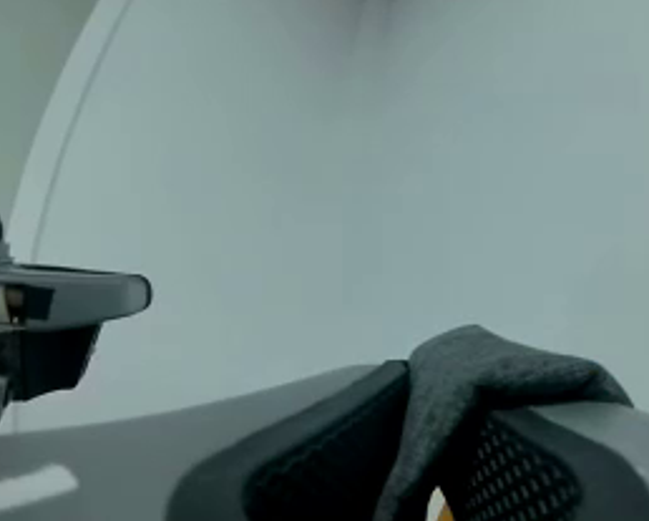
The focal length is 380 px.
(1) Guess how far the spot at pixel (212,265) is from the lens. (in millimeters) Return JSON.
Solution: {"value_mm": 1291}
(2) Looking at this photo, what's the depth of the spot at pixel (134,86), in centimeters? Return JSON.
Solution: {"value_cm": 115}
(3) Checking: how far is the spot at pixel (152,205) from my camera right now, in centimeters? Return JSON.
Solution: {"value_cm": 121}
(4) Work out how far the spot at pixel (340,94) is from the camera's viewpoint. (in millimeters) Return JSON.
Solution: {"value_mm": 1439}
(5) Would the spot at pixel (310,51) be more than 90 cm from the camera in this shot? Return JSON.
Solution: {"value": true}
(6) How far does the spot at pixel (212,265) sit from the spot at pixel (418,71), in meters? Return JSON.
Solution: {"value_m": 0.92}
